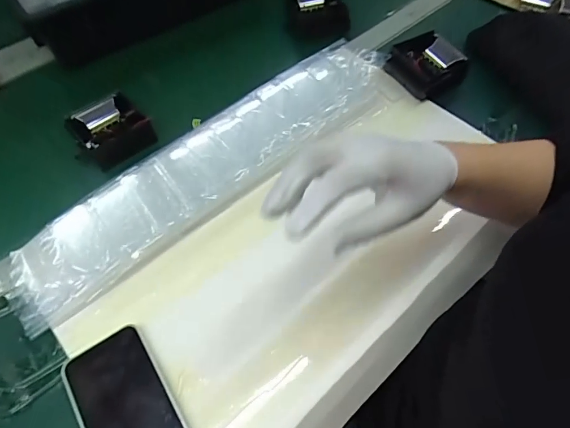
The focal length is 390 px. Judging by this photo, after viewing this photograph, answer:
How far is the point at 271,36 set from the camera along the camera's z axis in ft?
2.135

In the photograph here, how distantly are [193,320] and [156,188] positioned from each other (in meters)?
0.152

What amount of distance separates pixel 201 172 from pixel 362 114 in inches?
9.16

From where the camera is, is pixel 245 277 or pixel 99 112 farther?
pixel 99 112

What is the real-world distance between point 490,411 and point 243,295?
0.237m

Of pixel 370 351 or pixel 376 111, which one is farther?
pixel 376 111

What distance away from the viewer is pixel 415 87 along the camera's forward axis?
53.6 centimetres

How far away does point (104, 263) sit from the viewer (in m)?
0.401

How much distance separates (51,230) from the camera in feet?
1.366

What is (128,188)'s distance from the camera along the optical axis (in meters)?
0.437

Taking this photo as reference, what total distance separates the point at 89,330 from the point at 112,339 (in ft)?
0.113

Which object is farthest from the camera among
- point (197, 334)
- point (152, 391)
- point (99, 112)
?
point (99, 112)

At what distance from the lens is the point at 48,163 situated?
0.743 meters

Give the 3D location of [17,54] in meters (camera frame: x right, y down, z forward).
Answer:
(-0.395, -0.235, 0.572)

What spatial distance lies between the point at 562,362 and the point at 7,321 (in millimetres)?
488

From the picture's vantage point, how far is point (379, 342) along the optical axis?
1.279ft

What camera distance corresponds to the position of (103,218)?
0.415 m

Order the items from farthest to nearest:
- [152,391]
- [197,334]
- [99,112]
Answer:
[99,112], [197,334], [152,391]

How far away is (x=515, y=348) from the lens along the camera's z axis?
27.9 cm

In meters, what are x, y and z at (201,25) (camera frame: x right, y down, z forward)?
(-0.144, -0.322, 0.665)

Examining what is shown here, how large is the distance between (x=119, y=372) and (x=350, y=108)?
0.407m

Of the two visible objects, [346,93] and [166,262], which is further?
[346,93]

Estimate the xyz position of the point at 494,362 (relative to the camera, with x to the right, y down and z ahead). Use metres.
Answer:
(0.153, 0.108, 0.283)
